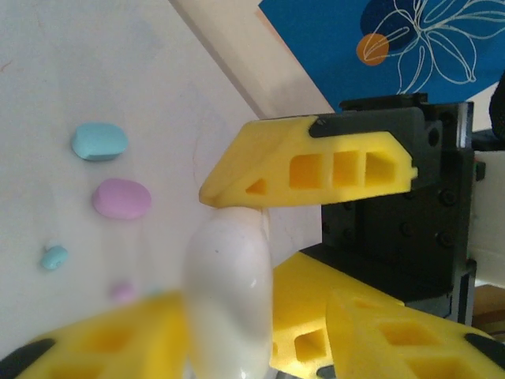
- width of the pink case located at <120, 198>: 60 mm.
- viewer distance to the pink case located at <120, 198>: 328 mm.
